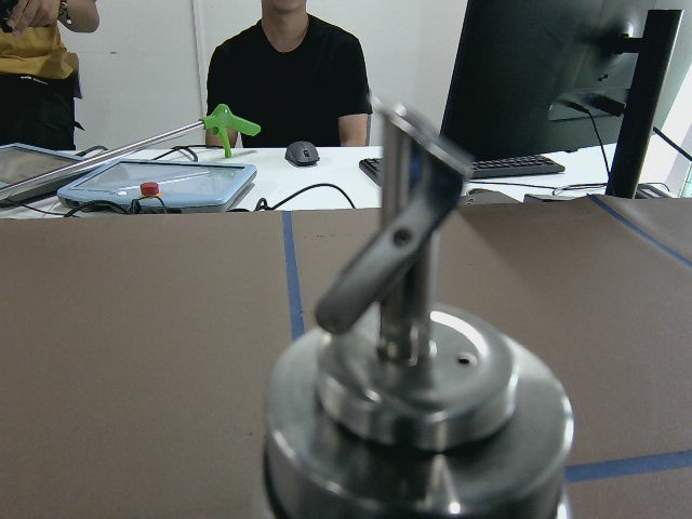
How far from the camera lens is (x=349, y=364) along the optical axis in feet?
0.488

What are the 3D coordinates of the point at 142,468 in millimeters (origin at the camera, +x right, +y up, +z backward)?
(-110, -113, -267)

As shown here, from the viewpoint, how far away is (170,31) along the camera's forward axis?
218.2cm

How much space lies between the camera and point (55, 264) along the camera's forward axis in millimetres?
464

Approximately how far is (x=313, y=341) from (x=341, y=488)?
2.18 inches

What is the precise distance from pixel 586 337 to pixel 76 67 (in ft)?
5.649

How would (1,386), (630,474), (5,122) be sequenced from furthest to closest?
(5,122) → (1,386) → (630,474)

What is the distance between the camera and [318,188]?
3.214 feet

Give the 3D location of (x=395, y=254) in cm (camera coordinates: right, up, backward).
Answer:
(1.3, 0.1, -13.8)

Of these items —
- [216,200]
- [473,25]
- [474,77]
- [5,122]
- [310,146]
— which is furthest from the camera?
[5,122]

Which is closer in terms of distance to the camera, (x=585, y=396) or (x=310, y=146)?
(x=585, y=396)

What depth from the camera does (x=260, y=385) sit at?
12.91 inches

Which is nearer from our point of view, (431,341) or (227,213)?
(431,341)

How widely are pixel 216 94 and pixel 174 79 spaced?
1.013 m

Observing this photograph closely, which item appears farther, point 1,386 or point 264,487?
point 1,386

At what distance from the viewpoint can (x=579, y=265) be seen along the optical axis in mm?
494

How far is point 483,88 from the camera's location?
2.090 feet

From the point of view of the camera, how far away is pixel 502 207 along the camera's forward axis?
0.628 m

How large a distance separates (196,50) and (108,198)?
1.669 m

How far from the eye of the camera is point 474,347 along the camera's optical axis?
15.6 cm

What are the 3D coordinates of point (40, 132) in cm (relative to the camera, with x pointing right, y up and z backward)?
(-77.3, 31.6, -125.6)

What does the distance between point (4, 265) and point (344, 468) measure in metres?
0.457

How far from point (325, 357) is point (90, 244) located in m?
0.432
